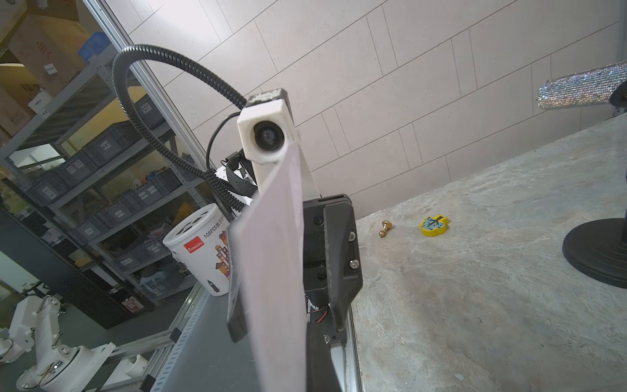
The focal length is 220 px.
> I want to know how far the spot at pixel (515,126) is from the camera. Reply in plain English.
The spot at pixel (515,126) lies at roughly 0.568m from the camera.
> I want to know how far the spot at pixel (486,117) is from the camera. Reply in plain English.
The spot at pixel (486,117) lies at roughly 0.568m from the camera.
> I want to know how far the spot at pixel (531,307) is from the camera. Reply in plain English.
The spot at pixel (531,307) lies at roughly 0.303m from the camera.
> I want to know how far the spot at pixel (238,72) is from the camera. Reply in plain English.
The spot at pixel (238,72) lies at roughly 0.590m from the camera.
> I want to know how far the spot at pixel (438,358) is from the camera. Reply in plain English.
The spot at pixel (438,358) lies at roughly 0.310m from the camera.
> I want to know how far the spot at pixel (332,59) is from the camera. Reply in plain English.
The spot at pixel (332,59) lies at roughly 0.554m from the camera.
